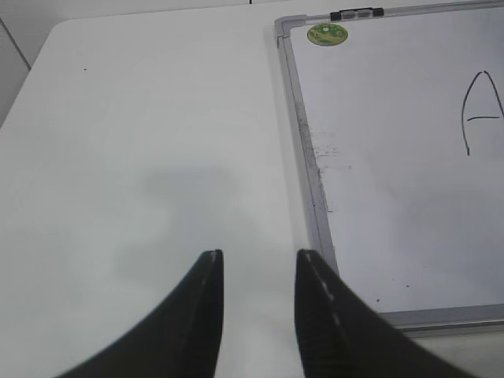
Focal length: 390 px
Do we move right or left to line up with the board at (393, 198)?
Right
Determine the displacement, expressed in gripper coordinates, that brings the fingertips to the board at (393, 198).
Right 128 mm; down 74 mm; forward 234 mm
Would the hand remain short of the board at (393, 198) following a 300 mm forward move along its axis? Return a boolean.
False
